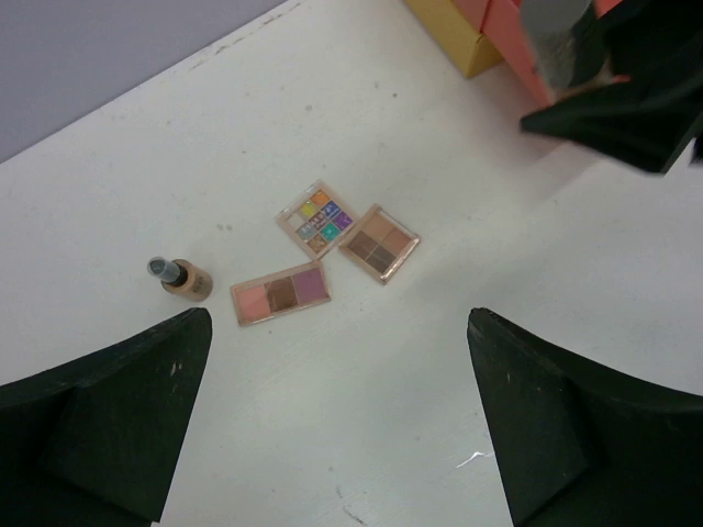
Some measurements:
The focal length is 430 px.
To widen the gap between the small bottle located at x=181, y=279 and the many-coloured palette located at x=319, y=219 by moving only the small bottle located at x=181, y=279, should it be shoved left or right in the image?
Left
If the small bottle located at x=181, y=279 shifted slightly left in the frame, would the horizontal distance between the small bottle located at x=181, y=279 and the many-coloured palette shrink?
No
